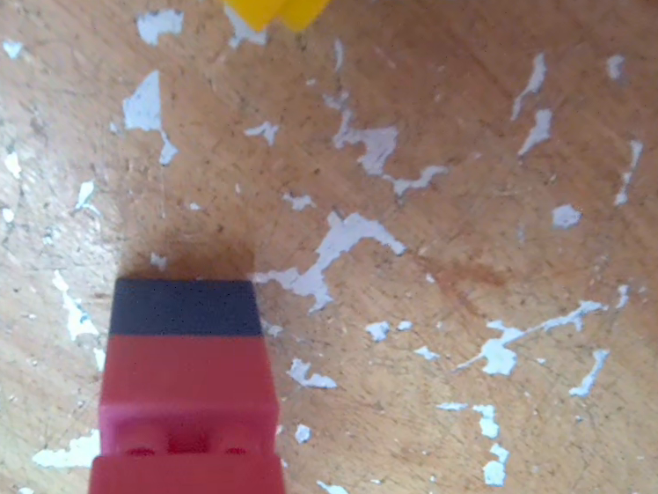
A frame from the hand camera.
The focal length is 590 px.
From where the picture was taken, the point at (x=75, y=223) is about 4.6 inches away.
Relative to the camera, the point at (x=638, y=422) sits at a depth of 7.2 inches.
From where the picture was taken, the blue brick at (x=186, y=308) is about 4.7 inches away.
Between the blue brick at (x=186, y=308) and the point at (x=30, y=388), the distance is 2.0 inches.
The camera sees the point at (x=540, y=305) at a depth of 6.2 inches.
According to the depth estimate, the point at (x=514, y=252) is 5.8 inches from the camera.
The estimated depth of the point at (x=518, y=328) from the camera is 6.2 inches.
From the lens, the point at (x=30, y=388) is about 5.3 inches away.
